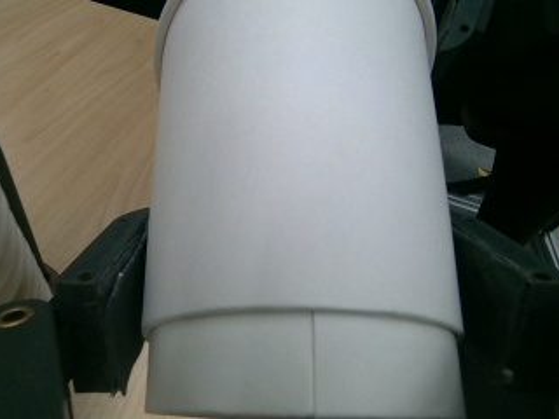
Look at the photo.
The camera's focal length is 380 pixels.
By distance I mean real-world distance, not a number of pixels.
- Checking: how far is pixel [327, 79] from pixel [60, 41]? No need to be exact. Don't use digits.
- forty-six centimetres
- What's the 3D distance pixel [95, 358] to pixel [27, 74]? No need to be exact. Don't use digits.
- forty centimetres
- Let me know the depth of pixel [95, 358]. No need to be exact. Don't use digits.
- seven centimetres
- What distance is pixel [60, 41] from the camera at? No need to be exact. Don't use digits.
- forty-one centimetres
